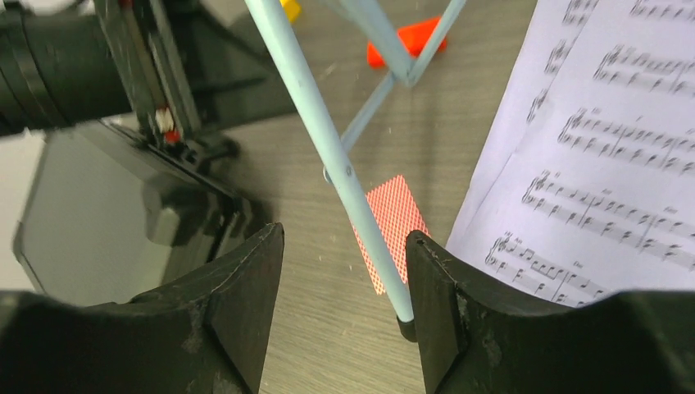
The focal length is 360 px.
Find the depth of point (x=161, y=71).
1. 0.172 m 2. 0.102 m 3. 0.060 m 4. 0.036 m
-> 1. 0.172 m
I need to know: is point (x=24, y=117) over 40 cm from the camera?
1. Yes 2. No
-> 2. No
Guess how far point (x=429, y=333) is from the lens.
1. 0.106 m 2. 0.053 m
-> 1. 0.106 m
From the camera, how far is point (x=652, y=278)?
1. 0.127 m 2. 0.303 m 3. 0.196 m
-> 3. 0.196 m
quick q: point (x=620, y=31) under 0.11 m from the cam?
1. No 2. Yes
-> 1. No
